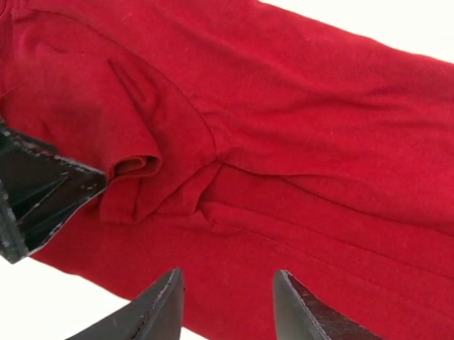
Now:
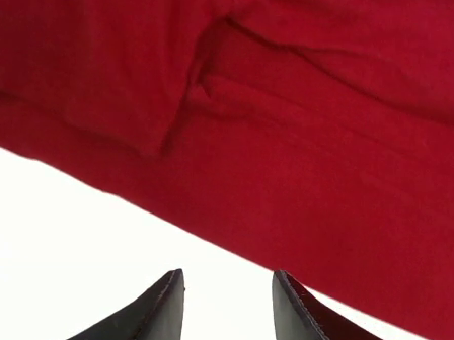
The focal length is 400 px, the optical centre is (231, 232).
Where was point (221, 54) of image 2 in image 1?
[217, 184]
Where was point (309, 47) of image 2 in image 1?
[288, 174]
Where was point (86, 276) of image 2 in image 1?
out of view
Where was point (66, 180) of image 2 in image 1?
[94, 292]
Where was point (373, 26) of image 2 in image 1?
[341, 153]
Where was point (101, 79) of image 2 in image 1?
[123, 210]
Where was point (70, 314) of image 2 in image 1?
out of view
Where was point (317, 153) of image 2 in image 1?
[306, 260]
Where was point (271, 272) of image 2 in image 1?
out of view
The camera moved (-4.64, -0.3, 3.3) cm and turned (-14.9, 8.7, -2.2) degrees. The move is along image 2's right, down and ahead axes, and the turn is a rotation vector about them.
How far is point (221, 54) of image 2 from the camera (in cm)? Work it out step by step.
Match in image 1: (217, 184)
Lens distortion: small
Without the rotation = (217, 184) rotated by (14.9, -8.7, 2.2) degrees = (156, 69)
Parallax in x = 156 − 221 = -65 px
Pixels from centre = 156 − 231 = -75 px
Depth = (focal length × move right − pixels from centre × move ahead) ÷ parallax = (400 × (-4.64) − (-75) × 3.3) ÷ (-65) = (-1856 − (-247.5)) ÷ (-65) = -1608.5 ÷ (-65) = 24.7 cm
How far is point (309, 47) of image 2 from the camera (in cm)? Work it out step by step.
Match in image 1: (288, 174)
Lens distortion: small
Without the rotation = (288, 174) rotated by (14.9, -8.7, 2.2) degrees = (233, 63)
Parallax in x = 233 − 309 = -76 px
Pixels from centre = 233 − 231 = 2 px
Depth = (focal length × move right − pixels from centre × move ahead) ÷ parallax = (400 × (-4.64) − 2 × 3.3) ÷ (-76) = (-1856 − 6.6) ÷ (-76) = -1862.6 ÷ (-76) = 24.5 cm
